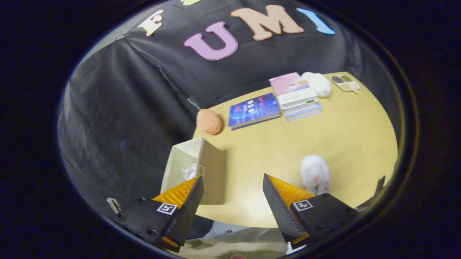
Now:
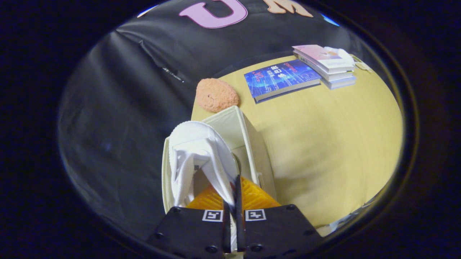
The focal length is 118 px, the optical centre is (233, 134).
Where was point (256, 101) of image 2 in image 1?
[231, 129]
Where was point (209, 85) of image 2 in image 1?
[203, 115]
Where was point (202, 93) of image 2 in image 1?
[199, 120]
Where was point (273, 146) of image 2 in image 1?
[230, 159]
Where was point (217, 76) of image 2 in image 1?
[216, 103]
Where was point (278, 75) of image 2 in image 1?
[249, 110]
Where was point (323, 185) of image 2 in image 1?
[253, 191]
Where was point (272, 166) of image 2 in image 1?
[226, 171]
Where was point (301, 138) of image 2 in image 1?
[247, 157]
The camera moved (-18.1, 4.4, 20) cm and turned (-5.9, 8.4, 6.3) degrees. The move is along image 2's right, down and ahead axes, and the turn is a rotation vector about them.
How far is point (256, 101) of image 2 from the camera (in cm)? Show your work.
Same point in image 1: (231, 129)
Lens distortion: too large to triangulate
Depth ≈ 39.0 cm
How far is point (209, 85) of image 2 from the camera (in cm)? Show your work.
Same point in image 1: (203, 115)
Lens distortion: too large to triangulate
Depth ≈ 37.8 cm
